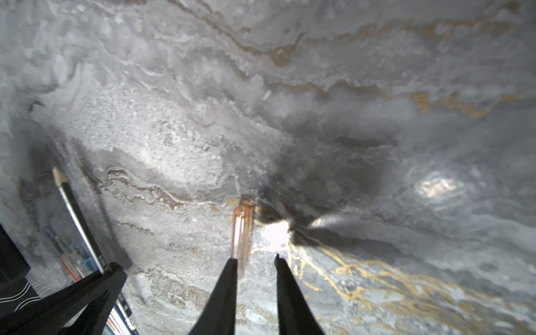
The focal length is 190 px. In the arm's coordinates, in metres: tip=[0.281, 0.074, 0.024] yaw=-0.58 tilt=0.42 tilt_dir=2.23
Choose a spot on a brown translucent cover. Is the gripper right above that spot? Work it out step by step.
Brown translucent cover: at (243, 212)
Where the gripper would land: (272, 246)
Error right in the picture ≈ -0.019 m
Error up in the picture ≈ 0.018 m
Picture right, in the arm's axes = (cos(yaw), sin(yaw)) = (cos(-0.58), sin(-0.58)) = (0.836, -0.548)
Picture up, in the arm's axes = (-sin(yaw), cos(yaw)) = (0.548, 0.836)
Move = error right × picture right + error up × picture up = -0.019 × (0.836, -0.548) + 0.018 × (0.548, 0.836) = (-0.006, 0.025) m
Goal = tip + move = (0.281, 0.074) + (-0.006, 0.025) = (0.275, 0.099) m
Length of the move = √((-0.006)² + 0.025²) = 0.026 m
Lined up (within 0.02 m)? 0.026 ≥ 0.02, so no
